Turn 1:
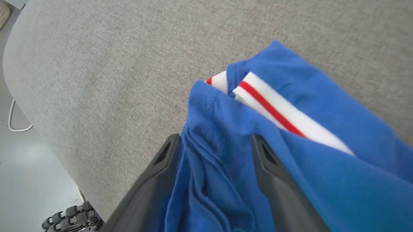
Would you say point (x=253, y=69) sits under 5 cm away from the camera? no
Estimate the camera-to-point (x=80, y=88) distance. 21.0 cm
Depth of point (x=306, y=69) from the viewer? 10.4 cm
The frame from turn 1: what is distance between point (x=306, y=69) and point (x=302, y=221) 8.2 cm
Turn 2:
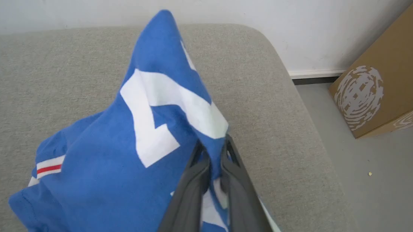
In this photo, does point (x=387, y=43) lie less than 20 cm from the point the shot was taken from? no
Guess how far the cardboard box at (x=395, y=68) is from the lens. 49.4 cm
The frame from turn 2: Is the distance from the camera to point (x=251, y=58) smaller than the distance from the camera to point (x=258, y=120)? no
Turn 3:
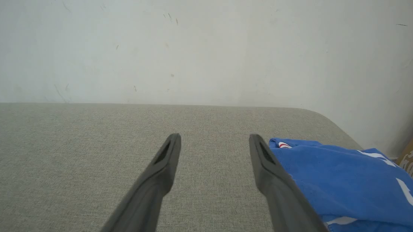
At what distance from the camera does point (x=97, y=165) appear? 27.0 cm
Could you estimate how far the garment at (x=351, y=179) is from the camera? 22.4 cm
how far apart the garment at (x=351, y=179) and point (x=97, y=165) 34.8 cm
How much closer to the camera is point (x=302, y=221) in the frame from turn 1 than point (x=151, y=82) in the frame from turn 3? 53.6 cm
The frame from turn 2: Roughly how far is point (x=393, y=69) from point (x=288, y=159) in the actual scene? 55.6 cm
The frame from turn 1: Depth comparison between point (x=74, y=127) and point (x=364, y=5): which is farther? point (x=74, y=127)
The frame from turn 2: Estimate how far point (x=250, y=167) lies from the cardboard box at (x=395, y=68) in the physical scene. 60.7 cm
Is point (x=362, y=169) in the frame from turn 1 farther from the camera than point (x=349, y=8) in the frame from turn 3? no
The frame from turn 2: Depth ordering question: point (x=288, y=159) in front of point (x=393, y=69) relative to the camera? yes
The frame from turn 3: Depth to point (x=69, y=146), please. 30.5 cm
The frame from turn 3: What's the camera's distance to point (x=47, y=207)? 21.5 cm
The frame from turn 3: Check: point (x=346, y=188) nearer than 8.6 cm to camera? no
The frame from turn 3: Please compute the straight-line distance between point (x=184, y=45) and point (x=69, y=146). 37.9 cm
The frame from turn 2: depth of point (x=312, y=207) 21.3 cm
